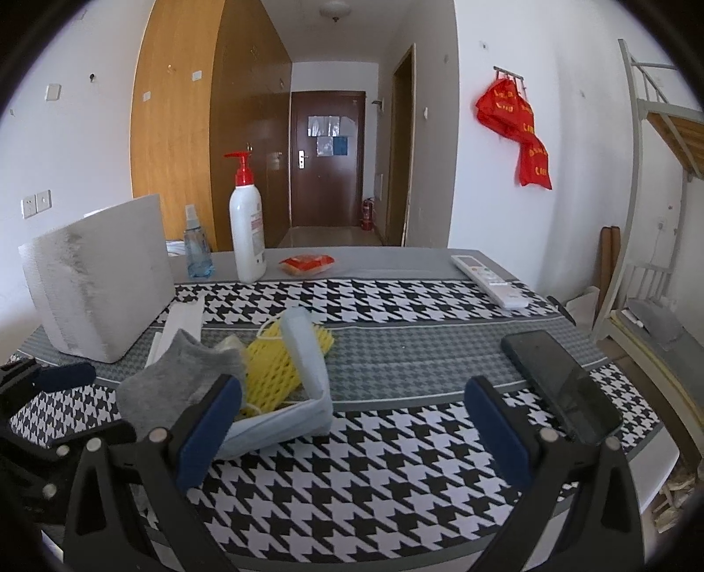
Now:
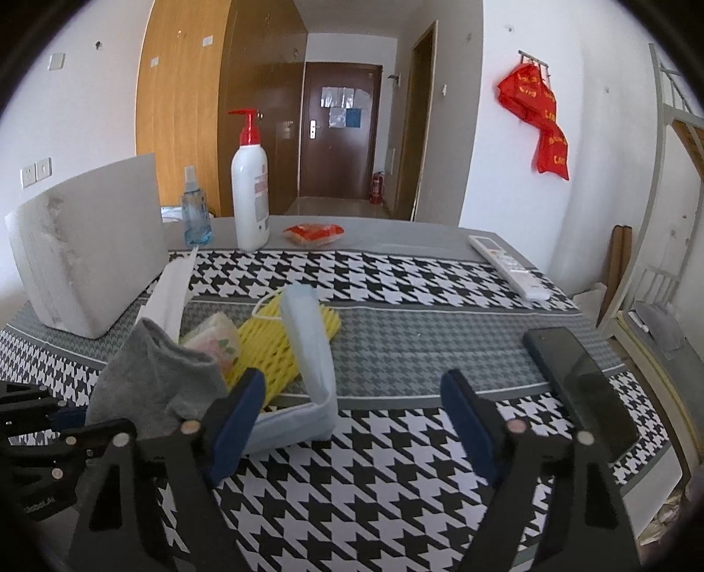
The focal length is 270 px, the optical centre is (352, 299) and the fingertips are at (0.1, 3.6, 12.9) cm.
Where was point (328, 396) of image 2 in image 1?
[323, 394]
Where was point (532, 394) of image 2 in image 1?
[510, 391]
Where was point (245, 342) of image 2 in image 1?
[252, 360]
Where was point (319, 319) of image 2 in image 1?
[314, 337]
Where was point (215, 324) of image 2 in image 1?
[229, 344]
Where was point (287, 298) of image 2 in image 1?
[286, 319]
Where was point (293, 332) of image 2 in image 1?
[293, 348]
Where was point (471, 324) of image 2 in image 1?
[452, 335]
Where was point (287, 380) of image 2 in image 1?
[290, 389]
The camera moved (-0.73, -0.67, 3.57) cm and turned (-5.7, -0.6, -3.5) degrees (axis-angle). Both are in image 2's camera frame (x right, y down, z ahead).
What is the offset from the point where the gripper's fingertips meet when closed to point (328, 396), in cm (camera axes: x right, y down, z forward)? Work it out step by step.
In image 1: (323, 394)
Lens distortion: small
Corrected for the turn = (323, 394) rotated by (5.7, 0.6, 3.5) degrees = (322, 363)
Disparity in y = 363 - 396 = -33 px
Pixels from centre = 363 - 299 = 64 px
Depth = (focal length × move down - pixels from centre × move ahead) / disparity = (270 × (-0.67) - 64 × 3.57) / (-33) = (-180.9 - 228.48) / (-33) = -409.38 / (-33) = 12.4 cm
Right of the camera ≈ -1.2 cm
Down from the camera ≈ 4.7 cm
From the fingertips = (right, down, depth) - fingertips = (-1.2, 4.7, 12.4) - (0.1, 3.6, 12.9) = (-1.3, 1.1, -0.5) cm
Between the fingers? yes
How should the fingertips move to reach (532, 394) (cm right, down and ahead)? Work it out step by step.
In image 1: (510, 391)
Lens distortion: too large to triangulate
Depth by eye ≈ 17.9 cm
Right of the camera ≈ 15.1 cm
Down from the camera ≈ 8.0 cm
From the fingertips = (right, down, depth) - fingertips = (15.1, 8.0, 17.9) - (0.1, 3.6, 12.9) = (15.0, 4.4, 5.0) cm
Between the fingers? no
